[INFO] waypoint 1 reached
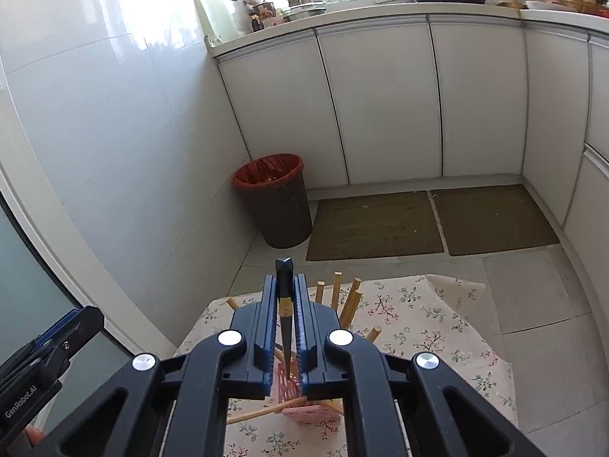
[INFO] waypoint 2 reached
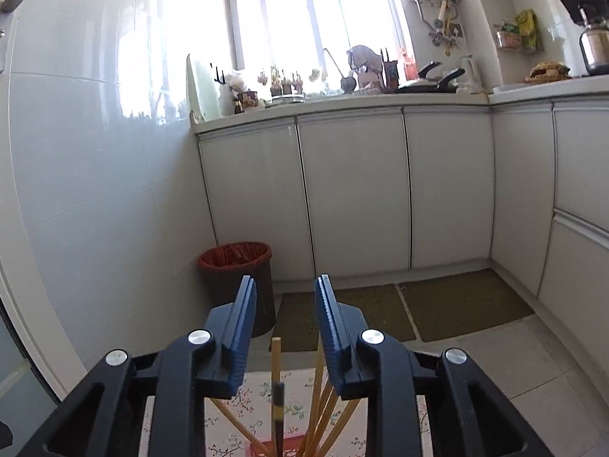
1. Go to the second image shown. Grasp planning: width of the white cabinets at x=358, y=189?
38.9 cm
